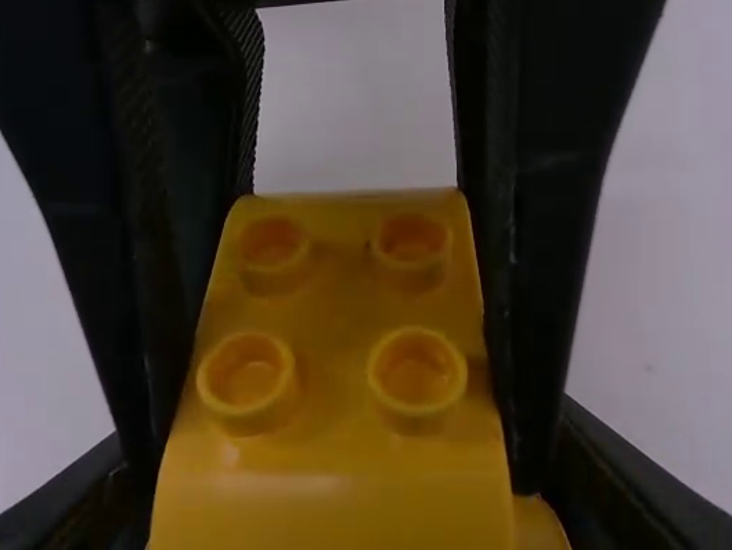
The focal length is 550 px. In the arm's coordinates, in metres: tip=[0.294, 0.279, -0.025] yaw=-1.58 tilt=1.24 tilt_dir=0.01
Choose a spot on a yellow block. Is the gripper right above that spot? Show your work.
Yellow block: at (336, 426)
Going straight down, the gripper lands at: (362, 423)
Gap right in the image ~ 0.000 m
Gap up in the image ~ -0.020 m
Image right, in the arm's axes = (cos(yaw), sin(yaw)) = (cos(-1.58), sin(-1.58)) = (-0.009, -1.000)
Image up, in the arm's axes = (-sin(yaw), cos(yaw)) = (1.000, -0.009)
Move = gap right * image right + gap up * image up = 0.000 * (-0.009, -1.000) + (-0.020) * (1.000, -0.009) = (-0.020, 0.000) m
Goal = tip + move = (0.294, 0.279) + (-0.020, 0.000) = (0.274, 0.279) m
Distance to move = sqrt((-0.020)**2 + 0.000**2) = 0.02000 m
Lined up (within 0.02 m)? 0.02000 >= 0.02, so no
